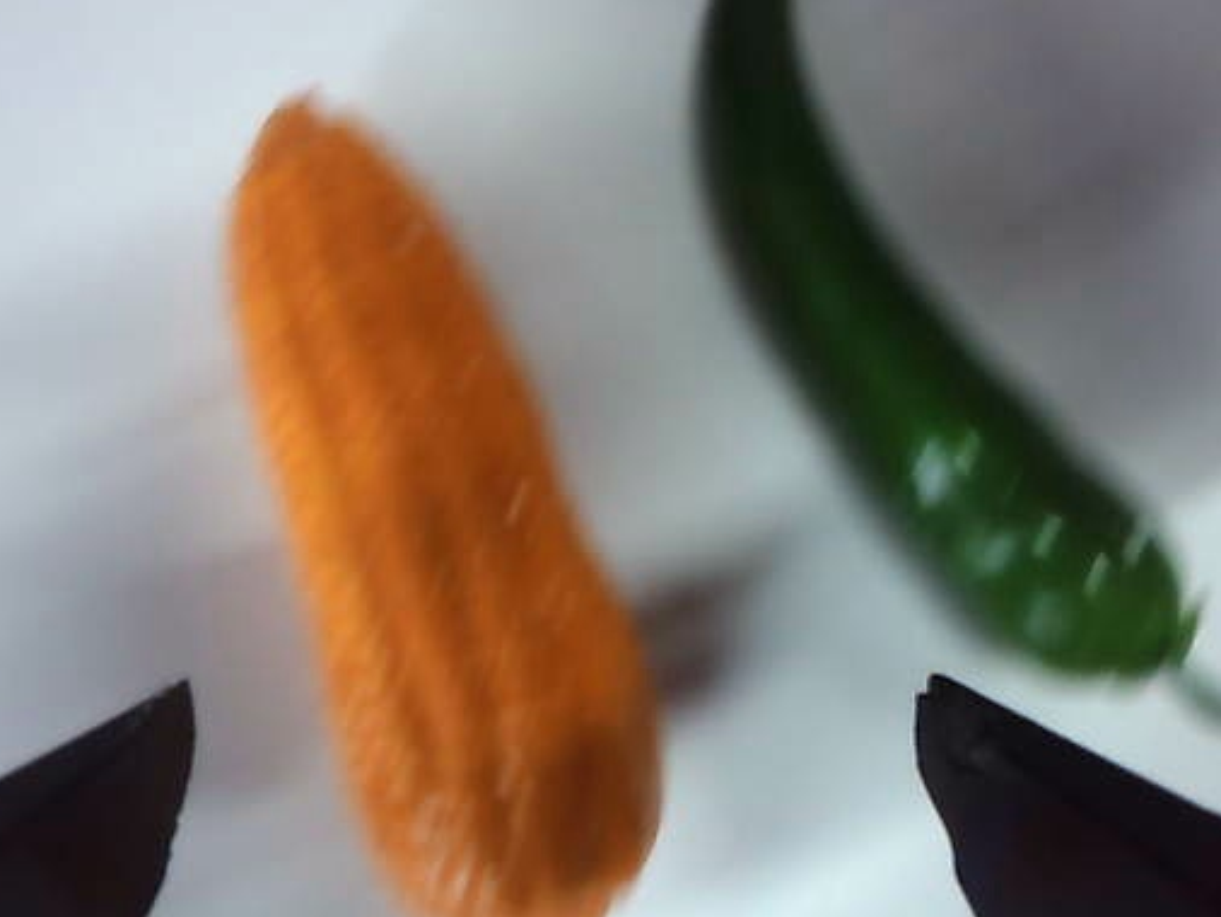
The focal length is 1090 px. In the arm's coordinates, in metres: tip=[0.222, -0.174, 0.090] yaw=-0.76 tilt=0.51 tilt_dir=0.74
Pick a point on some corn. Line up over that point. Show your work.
Corn: pixel (445, 638)
Going straight down, the gripper lands at: (553, 711)
Error right in the image ≈ -0.015 m
Error up in the image ≈ 0.010 m
Image right, in the arm's axes = (cos(yaw), sin(yaw)) = (cos(-0.76), sin(-0.76)) = (0.725, -0.689)
Image up, in the arm's axes = (-sin(yaw), cos(yaw)) = (0.689, 0.725)
Move = error right × image right + error up × image up = -0.015 × (0.725, -0.689) + 0.010 × (0.689, 0.725) = (-0.004, 0.018) m
Goal = tip + move = (0.222, -0.174) + (-0.004, 0.018) = (0.218, -0.156) m
Length of the move = √((-0.004)² + 0.018²) = 0.018 m
Lined up before the move (within 0.02 m)? 0.018 < 0.02, so yes
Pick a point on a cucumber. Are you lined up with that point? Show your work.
Cucumber: pixel (903, 399)
Going straight down, the gripper lands at: (553, 711)
Error right in the image ≈ 0.059 m
Error up in the image ≈ 0.049 m
Image right, in the arm's axes = (cos(yaw), sin(yaw)) = (cos(-0.76), sin(-0.76)) = (0.725, -0.689)
Image up, in the arm's axes = (-sin(yaw), cos(yaw)) = (0.689, 0.725)
Move = error right × image right + error up × image up = 0.059 × (0.725, -0.689) + 0.049 × (0.689, 0.725) = (0.077, -0.005) m
Goal = tip + move = (0.222, -0.174) + (0.077, -0.005) = (0.299, -0.179) m
Length of the move = √(0.077² + (-0.005)²) = 0.077 m
Lined up (within 0.02 m)? 0.077 ≥ 0.02, so no
